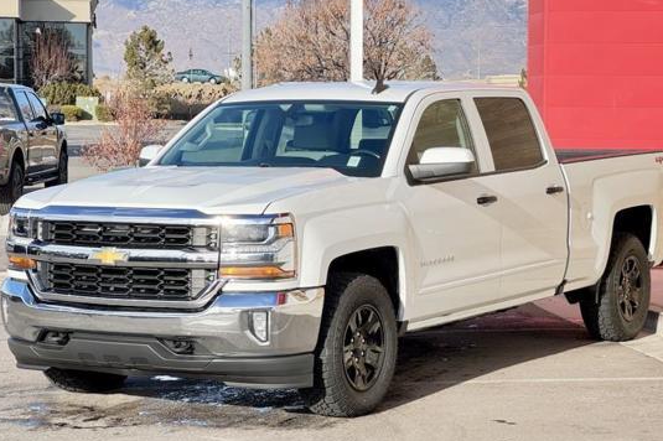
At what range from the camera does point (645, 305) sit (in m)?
11.6

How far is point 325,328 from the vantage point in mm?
8226

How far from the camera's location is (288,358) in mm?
7938

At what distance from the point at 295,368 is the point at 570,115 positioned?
365 inches

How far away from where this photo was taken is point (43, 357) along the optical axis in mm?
8362

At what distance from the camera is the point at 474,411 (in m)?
8.75

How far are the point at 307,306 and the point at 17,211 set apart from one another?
192 centimetres

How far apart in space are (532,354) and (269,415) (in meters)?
2.95

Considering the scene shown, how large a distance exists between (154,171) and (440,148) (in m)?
1.86

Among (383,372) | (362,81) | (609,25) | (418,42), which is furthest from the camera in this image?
(418,42)

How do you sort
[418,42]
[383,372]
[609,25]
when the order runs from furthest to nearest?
[418,42] > [609,25] > [383,372]

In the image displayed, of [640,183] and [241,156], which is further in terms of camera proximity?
[640,183]

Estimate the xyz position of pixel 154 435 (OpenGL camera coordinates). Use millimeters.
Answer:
(-1009, -1225, -8128)

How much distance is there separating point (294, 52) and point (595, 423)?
5918cm

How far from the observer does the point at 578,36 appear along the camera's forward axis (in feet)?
54.1

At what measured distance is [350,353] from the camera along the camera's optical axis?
8.42 m

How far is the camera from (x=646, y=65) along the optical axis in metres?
16.5

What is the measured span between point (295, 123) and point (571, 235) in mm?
2424

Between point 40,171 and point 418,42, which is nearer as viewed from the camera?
point 40,171

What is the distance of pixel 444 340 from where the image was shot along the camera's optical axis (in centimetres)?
1160

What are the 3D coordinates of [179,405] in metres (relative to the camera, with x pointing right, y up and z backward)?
(-0.96, -1.17, -9.00)

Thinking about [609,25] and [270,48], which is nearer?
[609,25]

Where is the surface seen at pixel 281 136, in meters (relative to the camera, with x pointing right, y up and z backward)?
(-0.33, 0.56, -9.56)
